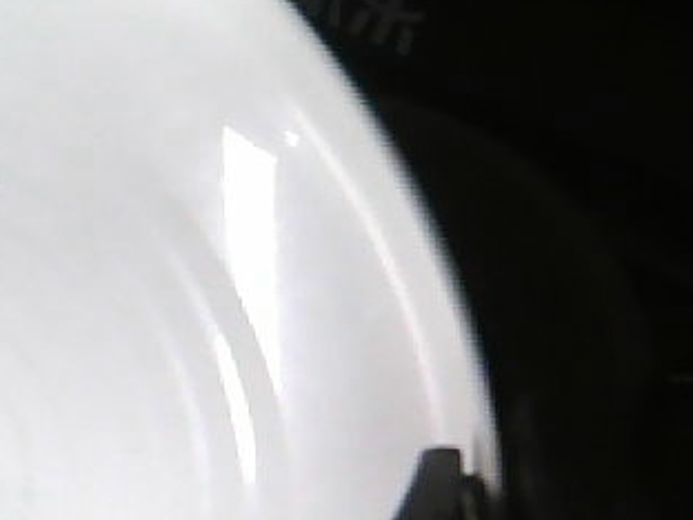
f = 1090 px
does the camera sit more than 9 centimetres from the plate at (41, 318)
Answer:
Yes
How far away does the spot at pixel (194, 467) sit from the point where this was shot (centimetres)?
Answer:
Maybe 15.0 centimetres.
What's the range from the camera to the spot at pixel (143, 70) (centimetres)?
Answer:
Estimated at 14.5 centimetres.
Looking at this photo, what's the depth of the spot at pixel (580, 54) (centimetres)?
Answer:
I'd say 18.9 centimetres.
